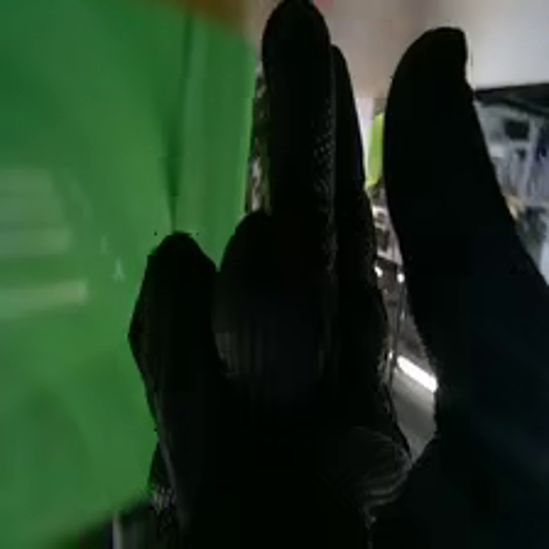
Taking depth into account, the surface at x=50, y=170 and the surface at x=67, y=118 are 10.7 centimetres apart.
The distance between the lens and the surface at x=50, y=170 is 87.6 centimetres.
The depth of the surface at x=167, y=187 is 115.4 centimetres.
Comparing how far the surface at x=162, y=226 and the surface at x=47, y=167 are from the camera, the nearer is the surface at x=47, y=167.
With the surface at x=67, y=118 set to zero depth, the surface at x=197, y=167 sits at 33.6 centimetres.
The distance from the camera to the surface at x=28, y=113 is 81.2 centimetres.
